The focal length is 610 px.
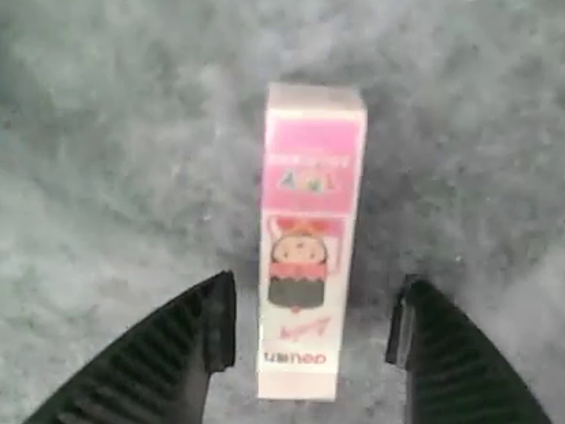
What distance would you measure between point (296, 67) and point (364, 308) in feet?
0.175

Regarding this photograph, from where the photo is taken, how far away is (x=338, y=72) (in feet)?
0.351

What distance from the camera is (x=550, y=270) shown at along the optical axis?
123 mm

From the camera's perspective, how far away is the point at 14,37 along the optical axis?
107mm

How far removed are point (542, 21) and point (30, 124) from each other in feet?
0.303

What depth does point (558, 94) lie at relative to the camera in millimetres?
106

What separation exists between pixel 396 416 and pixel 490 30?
89mm

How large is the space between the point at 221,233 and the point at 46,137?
0.038m

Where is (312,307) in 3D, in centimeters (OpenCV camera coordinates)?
(0.6, 1.8, 11.8)

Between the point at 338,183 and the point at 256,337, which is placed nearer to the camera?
the point at 338,183

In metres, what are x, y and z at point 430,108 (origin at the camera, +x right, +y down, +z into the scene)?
(0.027, -0.019, 0.109)

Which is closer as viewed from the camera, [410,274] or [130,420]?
[130,420]

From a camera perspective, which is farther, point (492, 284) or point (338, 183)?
point (492, 284)

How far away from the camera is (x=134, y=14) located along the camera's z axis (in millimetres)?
104

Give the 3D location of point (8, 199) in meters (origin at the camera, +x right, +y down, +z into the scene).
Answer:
(-0.054, -0.002, 0.123)

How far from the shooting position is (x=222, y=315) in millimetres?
115

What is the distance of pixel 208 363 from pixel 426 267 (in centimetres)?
4.7

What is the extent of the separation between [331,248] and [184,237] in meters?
0.032

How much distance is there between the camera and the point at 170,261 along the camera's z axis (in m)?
0.127

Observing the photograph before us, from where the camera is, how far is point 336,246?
111mm

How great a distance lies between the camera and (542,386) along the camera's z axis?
13.7 cm
